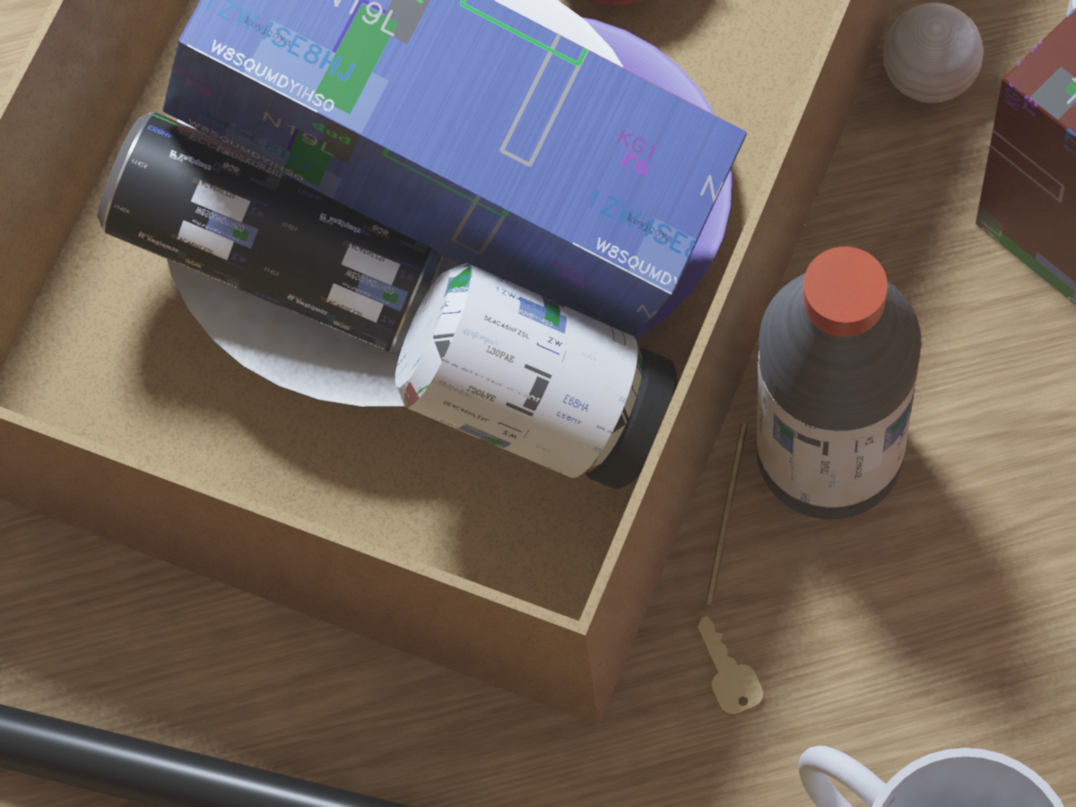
**Question:** Find the depth of the can located at (264, 232).
**Answer:** Maybe 1121 millimeters.

**Question:** Please tell me the depth of the key located at (730, 674) as seen from the camera.
**Answer:** It's 1138 millimeters away.

**Question:** Can you tell how far the spot at (1010, 400) is from the camera?
**Answer:** Roughly 1179 millimeters from the viewpoint.

**Question:** i need the depth for the bottle located at (836, 386)
**Answer:** About 1049 millimeters from the camera.

**Question:** What's the straight distance from the key located at (730, 674) over to the can located at (264, 232)?
**Answer:** Roughly 257 millimeters.

**Question:** The box located at (467, 138) — depth?
**Answer:** It's roughly 1069 millimeters from the lens.

**Question:** Give me the depth of the spot at (533, 331).
**Answer:** Estimated at 1081 millimeters.

**Question:** Find the depth of the spot at (492, 554).
**Answer:** Roughly 1164 millimeters.

